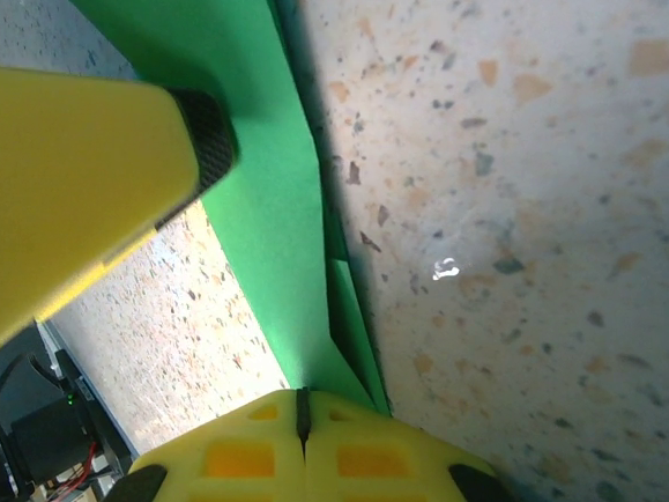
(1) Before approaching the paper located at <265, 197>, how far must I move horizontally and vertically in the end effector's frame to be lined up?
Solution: 8 mm left, 45 mm up.
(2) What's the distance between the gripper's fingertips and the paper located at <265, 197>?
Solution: About 46 mm.
